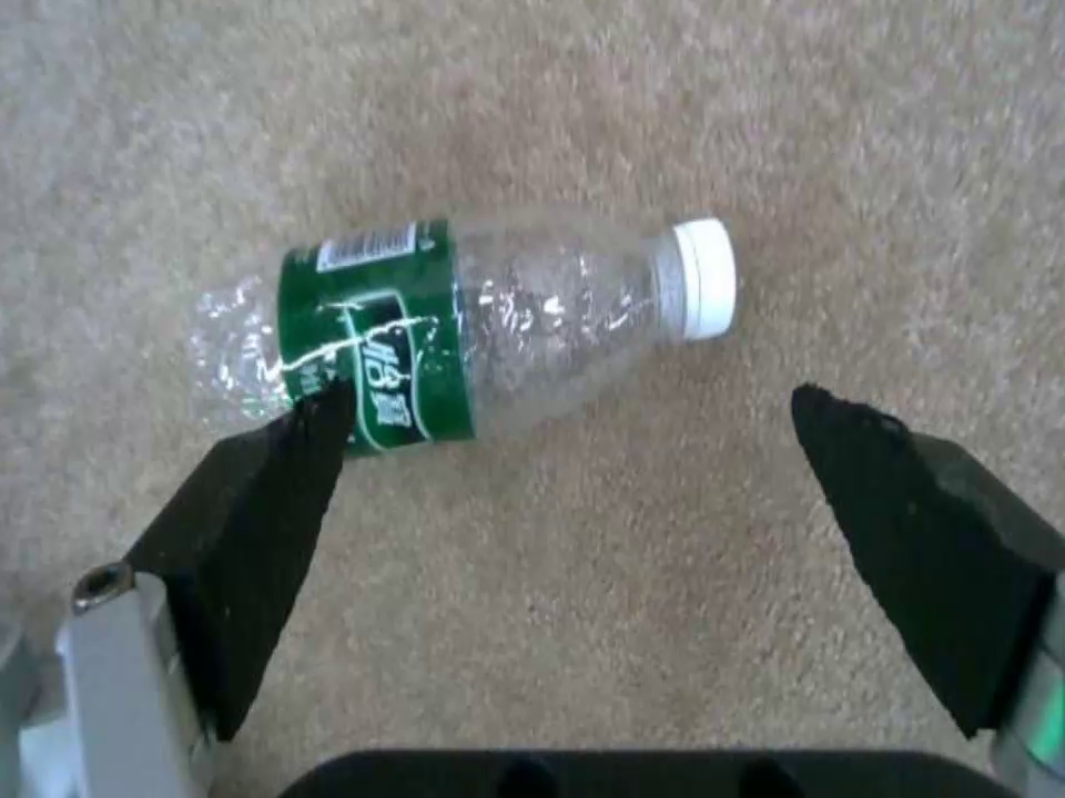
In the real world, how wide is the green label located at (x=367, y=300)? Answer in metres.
0.053m
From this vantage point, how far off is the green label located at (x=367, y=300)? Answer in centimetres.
16.2cm
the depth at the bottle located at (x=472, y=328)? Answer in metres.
0.167m
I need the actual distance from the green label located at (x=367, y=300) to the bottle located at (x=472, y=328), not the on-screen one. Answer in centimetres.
3.2cm
